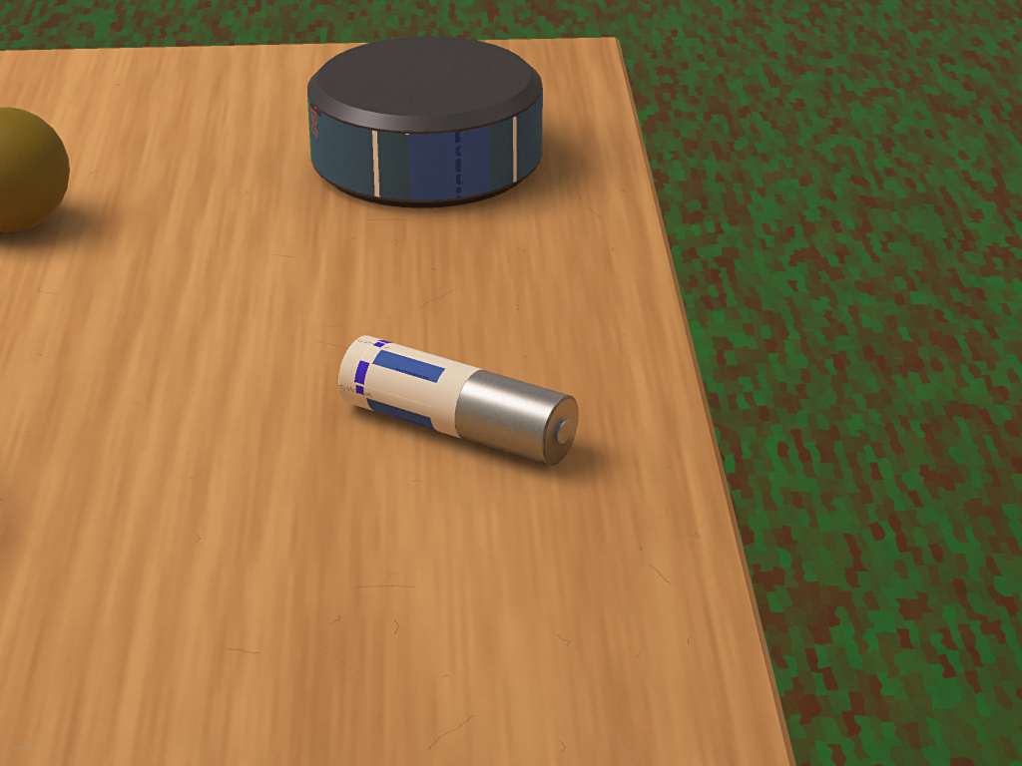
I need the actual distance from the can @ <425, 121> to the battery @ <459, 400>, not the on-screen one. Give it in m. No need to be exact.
0.16
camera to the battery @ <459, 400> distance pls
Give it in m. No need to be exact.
0.62
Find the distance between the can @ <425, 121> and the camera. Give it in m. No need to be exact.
0.76
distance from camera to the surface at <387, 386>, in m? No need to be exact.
0.64
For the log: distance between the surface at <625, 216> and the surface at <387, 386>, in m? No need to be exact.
0.16
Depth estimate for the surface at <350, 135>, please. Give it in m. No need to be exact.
0.76
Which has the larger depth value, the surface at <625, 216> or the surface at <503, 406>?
surface at <625, 216>
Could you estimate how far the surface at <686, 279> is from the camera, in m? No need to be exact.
2.79
